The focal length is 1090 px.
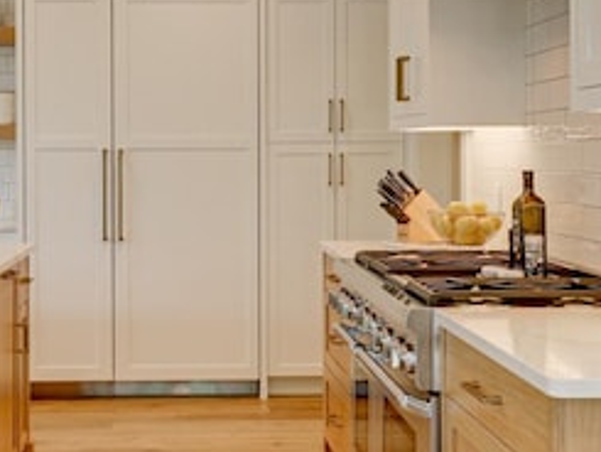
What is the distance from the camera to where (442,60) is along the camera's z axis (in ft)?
11.9

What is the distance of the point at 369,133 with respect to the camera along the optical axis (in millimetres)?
5362

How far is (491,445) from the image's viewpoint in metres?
2.07

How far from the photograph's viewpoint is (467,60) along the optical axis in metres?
3.64

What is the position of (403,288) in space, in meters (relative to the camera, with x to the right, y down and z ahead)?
(0.25, 0.15, 2.71)

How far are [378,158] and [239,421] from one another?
1.44m

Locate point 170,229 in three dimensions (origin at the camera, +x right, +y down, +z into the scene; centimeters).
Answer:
(-63, 2, 528)

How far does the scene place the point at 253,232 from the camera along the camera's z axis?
533 centimetres

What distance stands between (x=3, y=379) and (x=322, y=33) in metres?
2.50

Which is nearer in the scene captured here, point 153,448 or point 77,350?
point 153,448

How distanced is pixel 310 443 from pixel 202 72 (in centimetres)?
183

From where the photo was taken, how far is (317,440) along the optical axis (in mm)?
4607

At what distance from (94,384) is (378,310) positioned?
279 centimetres

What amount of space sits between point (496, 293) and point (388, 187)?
1.67m

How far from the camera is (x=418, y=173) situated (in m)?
5.35

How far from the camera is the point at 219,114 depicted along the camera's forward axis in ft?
17.3

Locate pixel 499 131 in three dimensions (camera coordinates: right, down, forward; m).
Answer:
(0.70, -0.34, 3.95)

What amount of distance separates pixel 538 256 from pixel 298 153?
7.94ft

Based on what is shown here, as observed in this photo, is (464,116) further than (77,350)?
No

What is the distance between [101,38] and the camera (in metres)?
5.15

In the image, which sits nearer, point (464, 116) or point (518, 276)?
point (518, 276)

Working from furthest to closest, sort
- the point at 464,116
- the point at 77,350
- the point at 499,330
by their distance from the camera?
1. the point at 77,350
2. the point at 464,116
3. the point at 499,330

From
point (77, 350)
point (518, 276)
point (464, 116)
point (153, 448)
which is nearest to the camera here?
point (518, 276)
